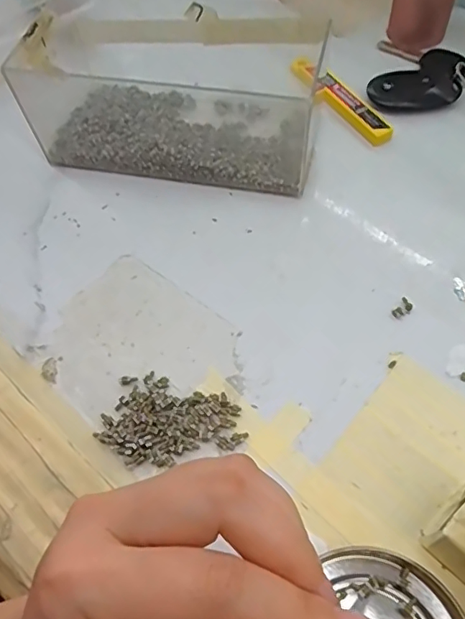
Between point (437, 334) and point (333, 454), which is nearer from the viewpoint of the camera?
point (333, 454)

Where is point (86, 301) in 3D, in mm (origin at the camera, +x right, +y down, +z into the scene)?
(-83, -4, 304)

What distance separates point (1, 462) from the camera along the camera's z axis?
0.25 metres

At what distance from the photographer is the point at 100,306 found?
0.30 meters

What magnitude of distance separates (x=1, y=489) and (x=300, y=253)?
0.656 ft

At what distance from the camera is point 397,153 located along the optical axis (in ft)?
1.16

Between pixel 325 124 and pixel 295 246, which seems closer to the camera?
pixel 295 246

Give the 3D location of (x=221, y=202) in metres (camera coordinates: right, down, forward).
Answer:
(-0.007, -0.068, 0.339)

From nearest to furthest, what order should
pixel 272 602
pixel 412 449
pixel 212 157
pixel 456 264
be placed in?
pixel 272 602 → pixel 412 449 → pixel 456 264 → pixel 212 157

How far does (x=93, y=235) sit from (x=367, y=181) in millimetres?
177

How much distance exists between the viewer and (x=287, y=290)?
302mm

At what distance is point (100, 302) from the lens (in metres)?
0.30

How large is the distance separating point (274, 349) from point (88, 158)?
182 millimetres

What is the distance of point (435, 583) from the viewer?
206 mm

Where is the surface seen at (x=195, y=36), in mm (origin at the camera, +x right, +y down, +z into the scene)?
(-24, -177, 351)

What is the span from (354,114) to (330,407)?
21.1cm

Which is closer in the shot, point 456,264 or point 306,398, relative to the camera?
point 306,398

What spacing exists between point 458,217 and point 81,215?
23.3 centimetres

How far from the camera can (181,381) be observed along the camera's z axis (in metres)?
0.27

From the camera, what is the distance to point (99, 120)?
358 millimetres

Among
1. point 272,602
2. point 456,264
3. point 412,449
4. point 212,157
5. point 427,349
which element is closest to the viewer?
point 272,602

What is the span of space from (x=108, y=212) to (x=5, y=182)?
0.260 ft

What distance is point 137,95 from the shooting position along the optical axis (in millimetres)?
382
